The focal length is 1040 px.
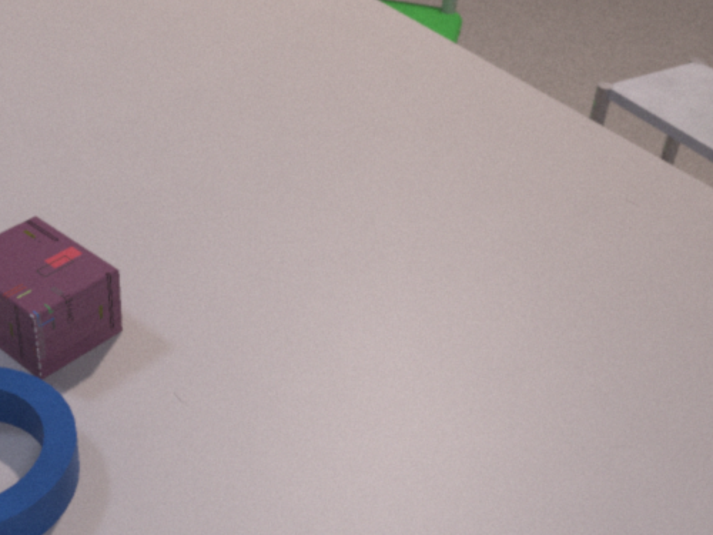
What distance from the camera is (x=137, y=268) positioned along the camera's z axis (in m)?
0.636

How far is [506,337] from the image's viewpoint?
61.7cm

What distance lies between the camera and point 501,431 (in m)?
0.555

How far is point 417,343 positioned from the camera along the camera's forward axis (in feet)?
1.985

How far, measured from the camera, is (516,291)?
0.653 metres

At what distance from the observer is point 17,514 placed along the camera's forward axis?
45.1 centimetres

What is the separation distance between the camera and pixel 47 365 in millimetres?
549

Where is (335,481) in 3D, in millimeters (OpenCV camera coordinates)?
(-10, 106, 516)

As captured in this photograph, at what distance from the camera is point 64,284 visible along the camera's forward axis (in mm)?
546

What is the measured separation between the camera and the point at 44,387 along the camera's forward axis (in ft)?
1.685

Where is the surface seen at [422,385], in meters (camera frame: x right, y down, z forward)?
(0.036, 0.065, 0.577)
